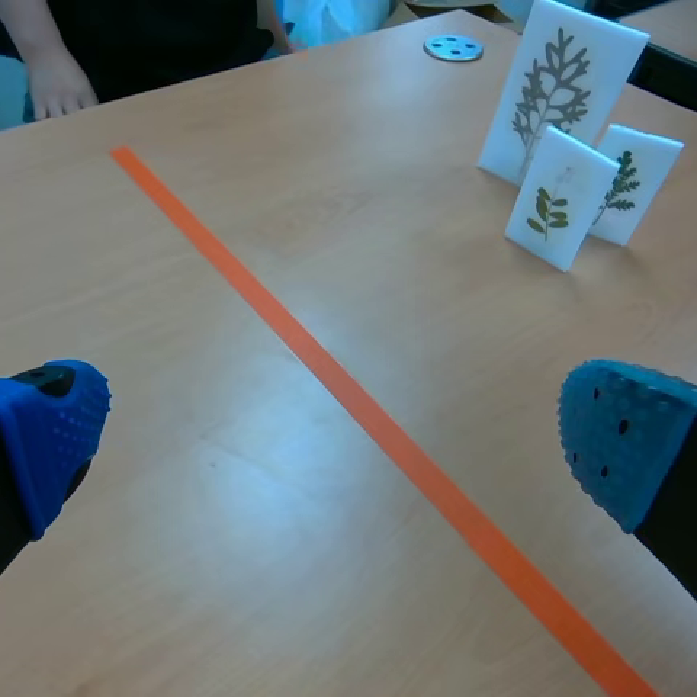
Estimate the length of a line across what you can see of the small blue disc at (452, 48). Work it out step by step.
True size ≈ 7.7 cm
Edges: (424, 48), (482, 48)
Size in pixels = 482 - 424 = 58 px
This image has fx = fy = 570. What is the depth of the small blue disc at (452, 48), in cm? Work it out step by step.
Depth = focal length × true size / size in pixels = 570 × 7.7 / 58 = 75.7 cm
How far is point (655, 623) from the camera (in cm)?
29.2
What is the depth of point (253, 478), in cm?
33.8
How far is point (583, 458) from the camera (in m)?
0.100
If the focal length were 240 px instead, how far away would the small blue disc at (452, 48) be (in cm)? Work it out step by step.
Depth = focal length × true size / size in pixels = 240 × 7.7 / 58 = 31.9 cm
